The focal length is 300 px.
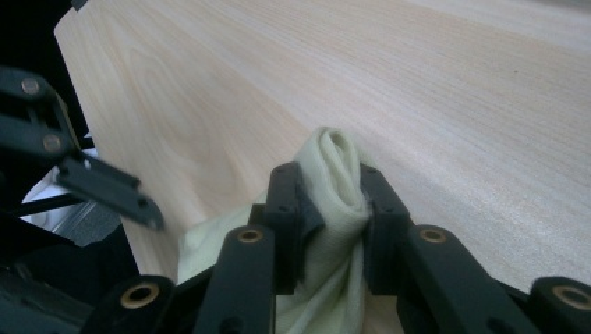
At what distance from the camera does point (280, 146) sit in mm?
147

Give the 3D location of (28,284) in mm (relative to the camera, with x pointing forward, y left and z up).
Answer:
(98, 87, -38)

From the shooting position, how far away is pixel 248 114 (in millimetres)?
167

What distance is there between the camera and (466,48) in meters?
0.126

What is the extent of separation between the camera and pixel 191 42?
226 mm

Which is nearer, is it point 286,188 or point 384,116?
point 286,188

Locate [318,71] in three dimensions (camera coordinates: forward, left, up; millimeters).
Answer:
(157, -12, 49)

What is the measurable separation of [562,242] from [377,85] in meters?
0.087

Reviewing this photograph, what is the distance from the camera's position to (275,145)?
14.9cm

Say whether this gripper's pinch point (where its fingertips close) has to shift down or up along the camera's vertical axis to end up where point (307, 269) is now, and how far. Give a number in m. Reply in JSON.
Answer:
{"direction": "down", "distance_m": 0.021}

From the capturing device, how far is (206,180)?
15.9cm

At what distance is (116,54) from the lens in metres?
0.276

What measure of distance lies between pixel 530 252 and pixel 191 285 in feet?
0.310

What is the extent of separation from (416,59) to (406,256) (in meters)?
0.101

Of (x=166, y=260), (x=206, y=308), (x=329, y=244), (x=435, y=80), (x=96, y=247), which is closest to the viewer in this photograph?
(x=206, y=308)

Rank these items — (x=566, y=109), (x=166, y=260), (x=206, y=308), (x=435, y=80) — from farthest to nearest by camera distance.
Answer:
(x=166, y=260), (x=435, y=80), (x=566, y=109), (x=206, y=308)

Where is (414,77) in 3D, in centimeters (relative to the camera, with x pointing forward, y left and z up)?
(13.0, -5.2, 3.9)

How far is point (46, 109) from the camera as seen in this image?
117 mm

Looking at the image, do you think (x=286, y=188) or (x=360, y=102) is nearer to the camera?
(x=286, y=188)

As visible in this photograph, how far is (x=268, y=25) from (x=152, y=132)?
103 millimetres

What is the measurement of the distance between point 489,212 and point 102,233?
1.194 metres

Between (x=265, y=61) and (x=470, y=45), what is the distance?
106 millimetres

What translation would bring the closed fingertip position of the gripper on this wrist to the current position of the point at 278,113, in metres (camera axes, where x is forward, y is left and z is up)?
(0.045, 0.018, 0.034)

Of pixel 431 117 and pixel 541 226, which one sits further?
pixel 431 117

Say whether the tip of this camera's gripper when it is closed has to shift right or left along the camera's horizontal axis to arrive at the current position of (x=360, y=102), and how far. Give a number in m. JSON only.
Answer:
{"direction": "right", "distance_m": 0.021}

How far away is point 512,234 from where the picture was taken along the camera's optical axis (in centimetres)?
9.2

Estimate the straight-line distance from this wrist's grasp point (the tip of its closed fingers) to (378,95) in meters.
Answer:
0.053
